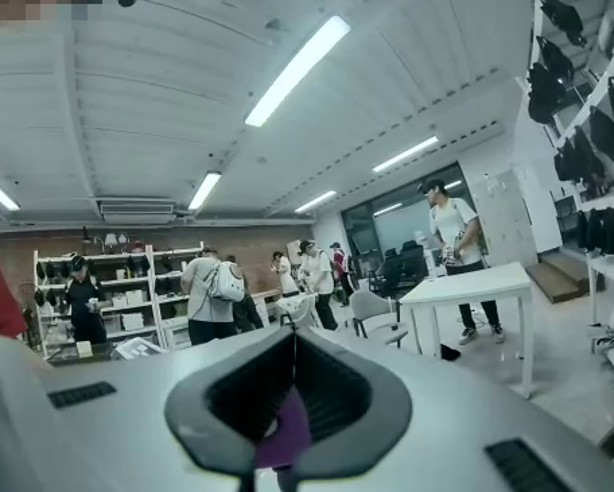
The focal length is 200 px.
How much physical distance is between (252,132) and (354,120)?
4.733ft

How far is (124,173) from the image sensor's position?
2232mm

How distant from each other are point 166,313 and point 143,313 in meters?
0.40

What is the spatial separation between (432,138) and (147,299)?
5404 millimetres

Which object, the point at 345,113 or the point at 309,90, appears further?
the point at 345,113

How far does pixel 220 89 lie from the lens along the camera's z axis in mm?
1550

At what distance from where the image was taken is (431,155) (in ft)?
12.74

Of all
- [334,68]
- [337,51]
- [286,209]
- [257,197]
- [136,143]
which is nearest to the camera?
[337,51]

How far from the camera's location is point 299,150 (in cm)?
301.6

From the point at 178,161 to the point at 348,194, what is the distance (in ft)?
12.38

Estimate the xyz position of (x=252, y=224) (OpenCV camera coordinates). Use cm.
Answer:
(-136.0, -53.1, 492.6)

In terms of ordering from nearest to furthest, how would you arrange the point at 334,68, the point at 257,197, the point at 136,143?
the point at 334,68 → the point at 136,143 → the point at 257,197

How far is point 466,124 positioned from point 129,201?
6.39 metres

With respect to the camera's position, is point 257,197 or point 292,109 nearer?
point 292,109

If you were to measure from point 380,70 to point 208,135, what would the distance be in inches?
84.86

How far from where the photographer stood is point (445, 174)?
396.7cm

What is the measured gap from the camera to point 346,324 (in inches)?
135.48

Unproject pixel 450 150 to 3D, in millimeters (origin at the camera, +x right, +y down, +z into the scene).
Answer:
(3136, -2009, 3616)

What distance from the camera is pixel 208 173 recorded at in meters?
2.38

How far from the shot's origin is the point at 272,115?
2.13 metres

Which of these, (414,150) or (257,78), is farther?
(414,150)

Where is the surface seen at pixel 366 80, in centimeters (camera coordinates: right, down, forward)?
(69.0, -182.9, 180.7)

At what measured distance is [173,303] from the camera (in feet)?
10.49
